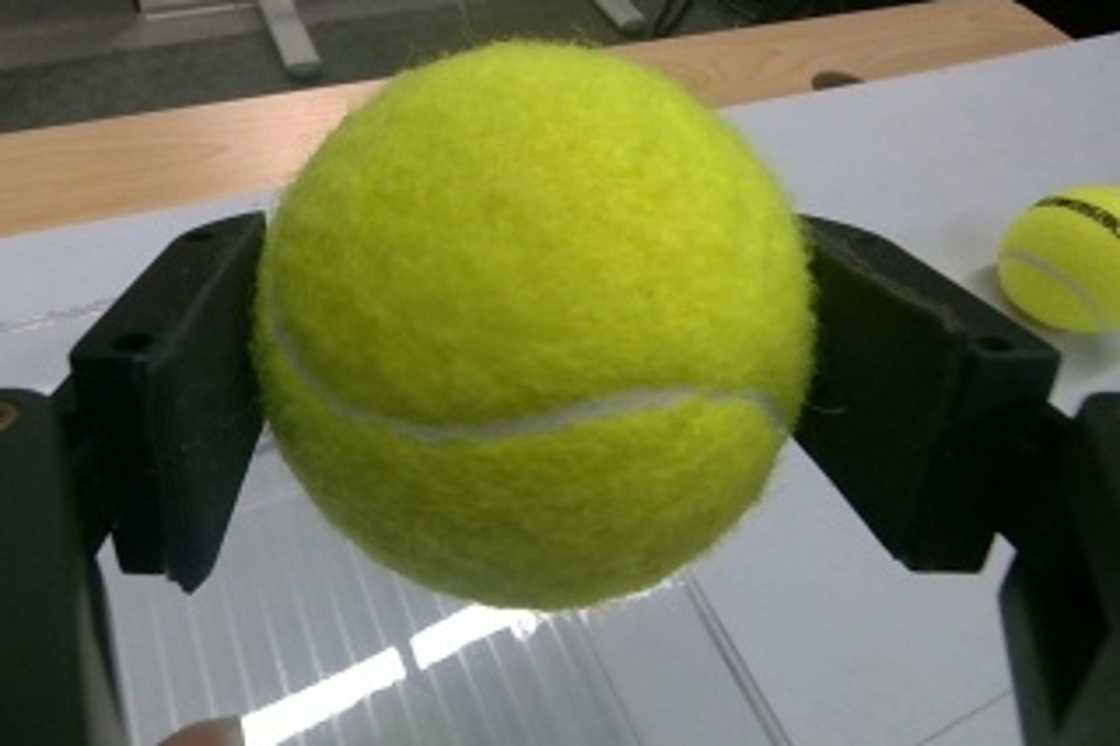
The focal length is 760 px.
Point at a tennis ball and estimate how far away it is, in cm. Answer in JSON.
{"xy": [1093, 253], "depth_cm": 31.9}
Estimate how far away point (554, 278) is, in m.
0.074
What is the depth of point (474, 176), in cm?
7.8
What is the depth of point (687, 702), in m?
0.232
